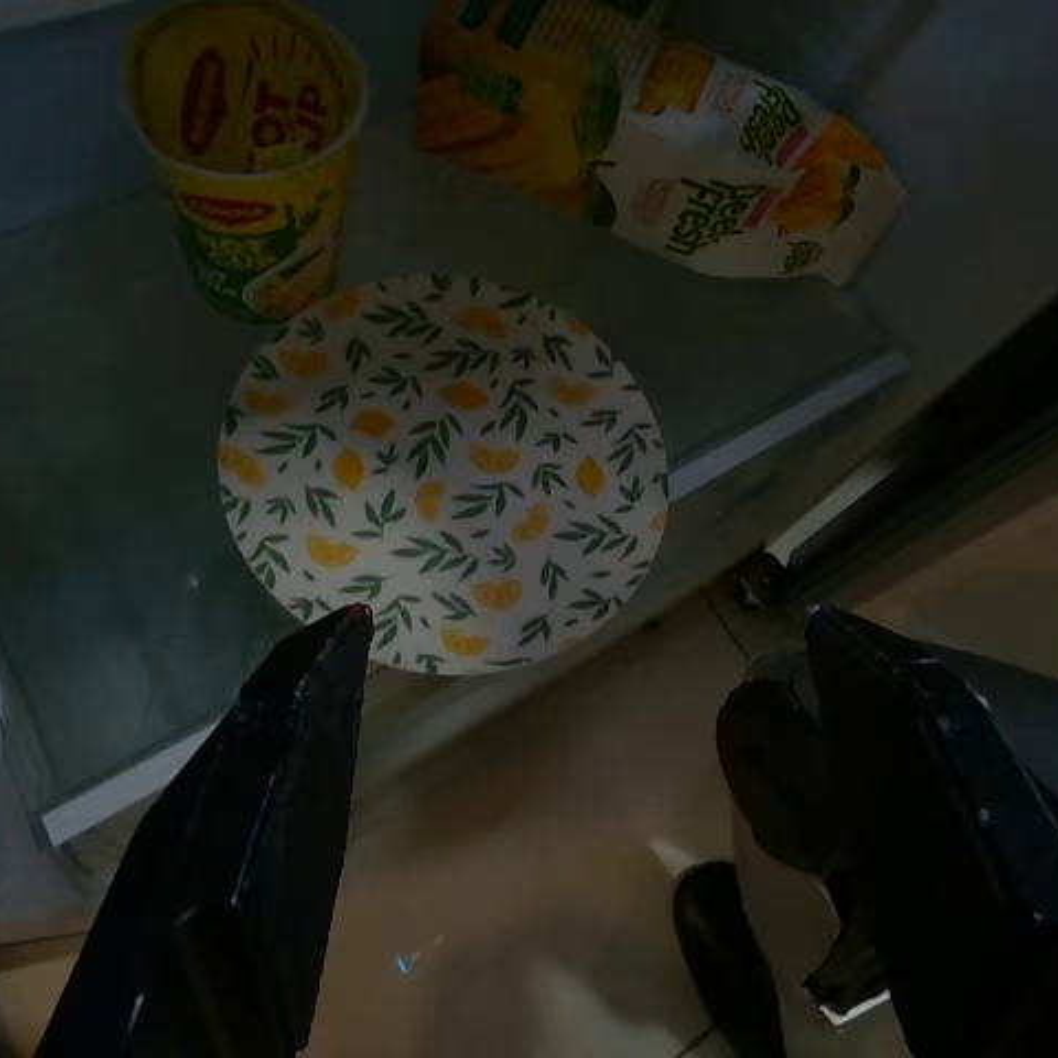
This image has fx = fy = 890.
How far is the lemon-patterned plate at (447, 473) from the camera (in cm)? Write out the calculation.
Actual span: about 13.6 cm
Edge pixels: (248, 365), (641, 579)
Span in pixels = sqrt((641 - 248)^2 + (579 - 365)^2) = 447 px
Depth = focal length * actual span / span in pixels = 890 * 13.6 / 447 = 27.1 cm
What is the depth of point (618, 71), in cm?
28.6
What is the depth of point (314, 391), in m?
0.27
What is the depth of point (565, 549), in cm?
27.0
